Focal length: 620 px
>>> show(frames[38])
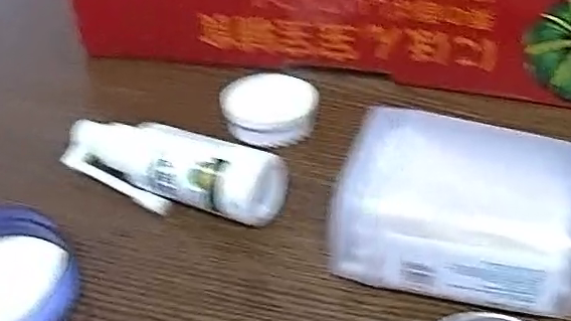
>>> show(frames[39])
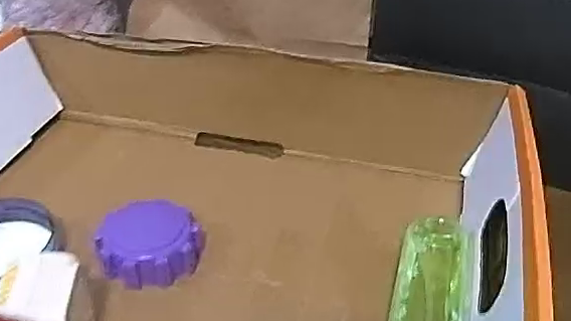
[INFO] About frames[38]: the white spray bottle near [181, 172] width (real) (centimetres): 2.8
